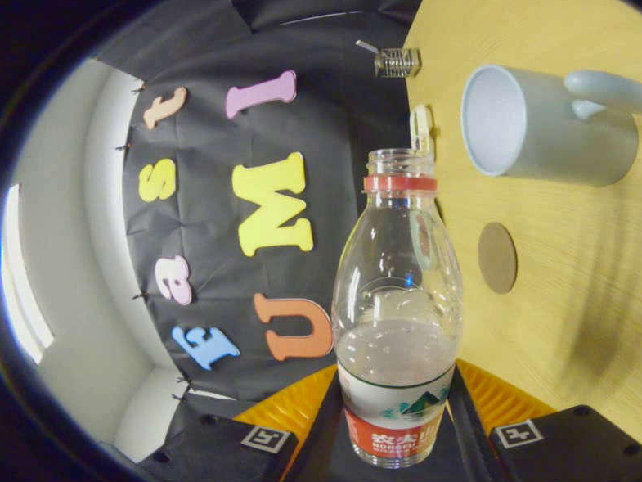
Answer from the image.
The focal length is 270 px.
Assess if the small round brown coaster at [497, 258] is at a larger distance from the camera than the white cup at [545, 124]. yes
Can you tell if the spot at pixel [347, 383] is closer to the camera than the spot at pixel [378, 87]? yes
Distance from the spot at pixel [378, 87] to the white cup at [545, 124]? about 846 millimetres
Estimate the camera's range to the spot at pixel [229, 263]. about 982 millimetres
In the actual world, the spot at pixel [229, 263] is how far from the spot at pixel [622, 282]? about 1052 millimetres
distance the spot at pixel [190, 121] and the small round brown coaster at [497, 258] about 1213 millimetres
Between the spot at pixel [355, 247] and the spot at pixel [198, 380], which is further from where the shot was taken? the spot at pixel [198, 380]
